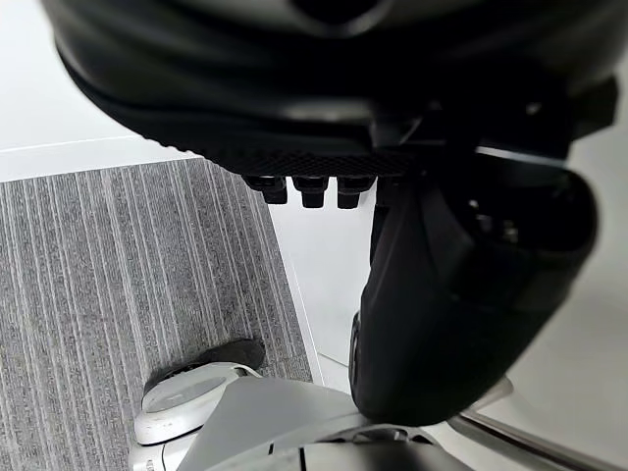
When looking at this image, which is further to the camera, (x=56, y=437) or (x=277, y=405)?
(x=56, y=437)

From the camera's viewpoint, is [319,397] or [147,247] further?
[147,247]

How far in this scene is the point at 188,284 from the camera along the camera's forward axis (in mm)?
557

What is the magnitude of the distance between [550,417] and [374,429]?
81mm

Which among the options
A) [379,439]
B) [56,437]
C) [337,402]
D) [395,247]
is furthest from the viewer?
[56,437]

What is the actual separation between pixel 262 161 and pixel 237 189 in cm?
57.6

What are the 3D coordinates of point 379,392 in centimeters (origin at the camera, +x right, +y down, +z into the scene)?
(1.3, 3.4, 7.1)

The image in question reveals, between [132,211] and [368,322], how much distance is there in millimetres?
616

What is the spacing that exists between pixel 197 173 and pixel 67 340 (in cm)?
37.1

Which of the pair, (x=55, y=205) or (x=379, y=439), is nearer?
(x=379, y=439)

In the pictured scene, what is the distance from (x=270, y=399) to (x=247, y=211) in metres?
0.507

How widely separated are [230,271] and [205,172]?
0.682 ft

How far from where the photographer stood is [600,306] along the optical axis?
3.46 inches

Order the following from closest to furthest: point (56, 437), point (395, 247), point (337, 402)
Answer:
1. point (395, 247)
2. point (337, 402)
3. point (56, 437)

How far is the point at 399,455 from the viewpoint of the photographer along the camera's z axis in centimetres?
7.6

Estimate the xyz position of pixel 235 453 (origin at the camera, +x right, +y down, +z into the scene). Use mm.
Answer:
(-34, 75, 108)

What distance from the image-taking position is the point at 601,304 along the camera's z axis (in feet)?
0.287

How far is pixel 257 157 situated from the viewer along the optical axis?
0.209 ft

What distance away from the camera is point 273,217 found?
583 millimetres

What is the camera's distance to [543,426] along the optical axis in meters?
0.115

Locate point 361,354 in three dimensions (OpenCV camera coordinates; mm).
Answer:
(9, 27, 75)

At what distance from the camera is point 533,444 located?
12.2 cm

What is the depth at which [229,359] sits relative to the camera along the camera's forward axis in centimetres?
53.2
